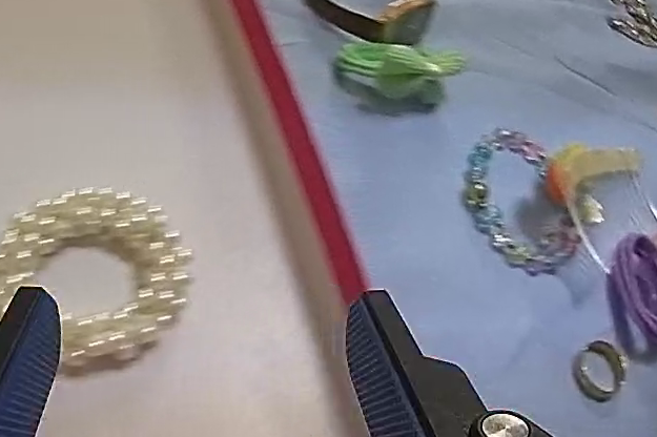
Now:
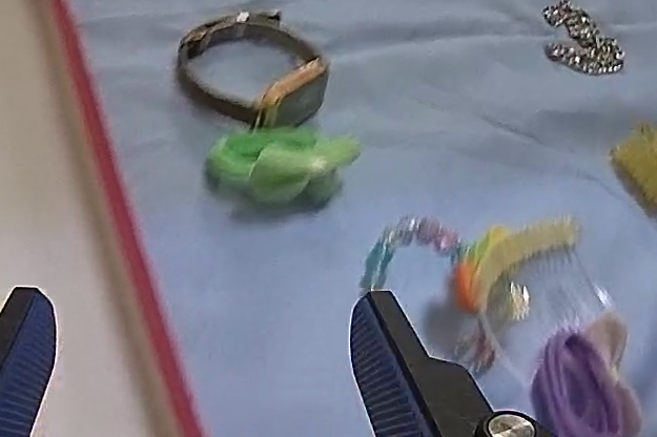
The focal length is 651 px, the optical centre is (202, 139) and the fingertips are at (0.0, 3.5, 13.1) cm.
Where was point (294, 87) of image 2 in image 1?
[408, 9]
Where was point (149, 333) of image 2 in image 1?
[300, 186]
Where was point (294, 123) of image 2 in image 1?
[405, 42]
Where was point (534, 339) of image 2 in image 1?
[608, 240]
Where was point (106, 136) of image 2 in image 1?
[259, 21]
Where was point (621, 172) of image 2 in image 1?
out of view
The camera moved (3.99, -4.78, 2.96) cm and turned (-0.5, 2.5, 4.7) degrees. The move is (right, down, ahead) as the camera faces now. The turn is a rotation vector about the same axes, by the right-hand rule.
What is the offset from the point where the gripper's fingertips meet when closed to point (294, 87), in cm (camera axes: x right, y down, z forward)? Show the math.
In image 1: (408, 9)
Lens distortion: too large to triangulate
Estimated depth ≈ 25.2 cm
Right of the camera = (x − centre x) × depth / focal length = (294 − 202) × 25.2 / 651 = 3.6 cm
Down from the camera = (y − centre y) × depth / focal length = (87 − 139) × 25.2 / 651 = -2.0 cm
From the fingertips = (right, down, depth) − fingertips = (3.6, -2.0, 25.2) − (0.0, 3.5, 13.1) = (3.6, -5.5, 12.1) cm
If I closed now, would that point be between the fingertips? no
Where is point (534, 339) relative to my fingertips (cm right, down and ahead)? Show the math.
In image 1: (608, 240)
Lens distortion: too large to triangulate
Estimated depth ≈ 21.5 cm
Right of the camera ≈ 12.6 cm
Down from the camera ≈ 7.6 cm
From the fingertips = (right, down, depth) − fingertips = (12.6, 7.6, 21.5) − (0.0, 3.5, 13.1) = (12.6, 4.1, 8.4) cm
If I closed now, would that point be between the fingertips? no
